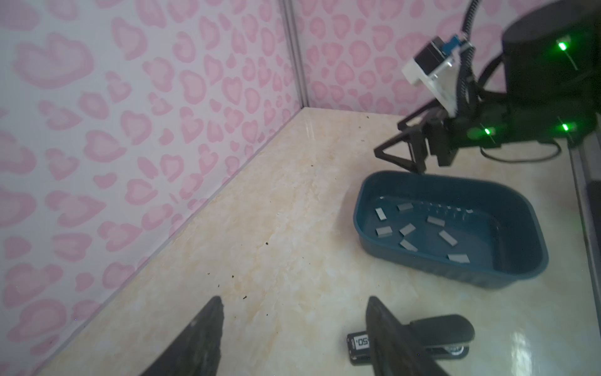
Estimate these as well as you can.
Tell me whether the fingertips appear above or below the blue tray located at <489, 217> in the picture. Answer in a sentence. The fingertips appear below the blue tray located at <489, 217> in the picture.
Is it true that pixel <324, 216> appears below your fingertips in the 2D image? No.
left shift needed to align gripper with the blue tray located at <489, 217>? No
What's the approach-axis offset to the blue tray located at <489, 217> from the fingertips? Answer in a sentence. Moving straight along its axis, the tool tip reaches the level of the blue tray located at <489, 217> after 24.6 cm.
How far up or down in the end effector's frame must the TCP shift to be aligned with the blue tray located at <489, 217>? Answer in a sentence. The up/down offset of the blue tray located at <489, 217> from the tool axis, in the end effector's frame, is 12.3 cm down.
